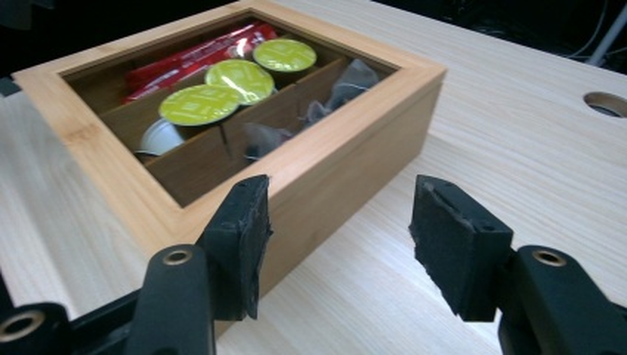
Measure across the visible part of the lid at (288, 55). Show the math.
Actual span ≈ 5.4 cm
Endpoints: (253, 55), (315, 55)
Span in the image = 315 - 253 = 62 px
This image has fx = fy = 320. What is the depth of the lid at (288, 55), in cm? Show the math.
Distance = focal length · actual span / span in the image = 320 · 5.4 / 62 = 27.9 cm
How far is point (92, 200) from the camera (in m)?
0.267
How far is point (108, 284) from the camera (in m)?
0.217
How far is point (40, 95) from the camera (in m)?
0.216
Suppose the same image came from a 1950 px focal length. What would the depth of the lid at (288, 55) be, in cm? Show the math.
Distance = focal length · actual span / span in the image = 1950 · 5.4 / 62 = 169.8 cm
